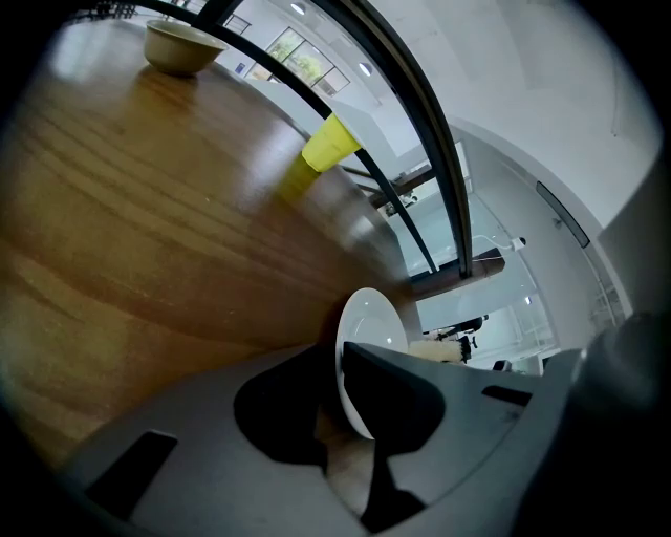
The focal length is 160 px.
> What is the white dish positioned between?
The white dish is between the two black fingers of the gripper.
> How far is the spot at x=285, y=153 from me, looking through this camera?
It's 168 mm away.
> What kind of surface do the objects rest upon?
A glossy brown wooden tabletop
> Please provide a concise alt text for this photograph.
A wrist-mounted camera view shows a gripper at a white dish, with a yellow cup and a bowl further away.
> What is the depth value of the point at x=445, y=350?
Roughly 143 mm from the viewpoint.
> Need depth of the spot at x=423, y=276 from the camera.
It's roughly 1033 mm from the lens.
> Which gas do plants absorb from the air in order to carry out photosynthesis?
Plants absorb carbon dioxide from the air for photosynthesis.
